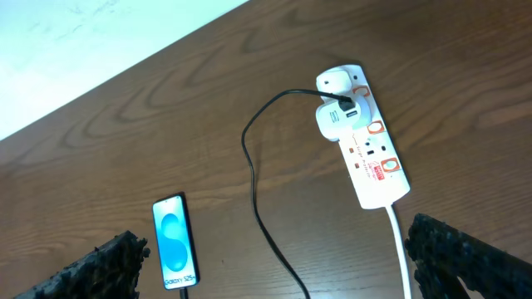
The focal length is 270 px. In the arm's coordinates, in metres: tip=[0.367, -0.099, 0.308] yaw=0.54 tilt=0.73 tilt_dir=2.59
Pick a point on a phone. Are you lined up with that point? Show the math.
Phone: pixel (170, 213)
Spot straight below the gripper: (348, 216)
Error right in the picture: about -0.312 m
Error up in the picture: about -0.002 m
Picture right, in the arm's axes = (cos(yaw), sin(yaw)) = (cos(0.54), sin(0.54)) = (0.858, 0.514)
Picture up, in the arm's axes = (-sin(yaw), cos(yaw)) = (-0.514, 0.858)
Move = error right * picture right + error up * picture up = -0.312 * (0.858, 0.514) + (-0.002) * (-0.514, 0.858) = (-0.267, -0.162) m
Target = tip + move = (0.367, -0.099) + (-0.267, -0.162) = (0.100, -0.261) m
Distance to move = sqrt((-0.267)^2 + (-0.162)^2) = 0.312 m
Lined up (within 0.02 m)? 0.312 >= 0.02, so no
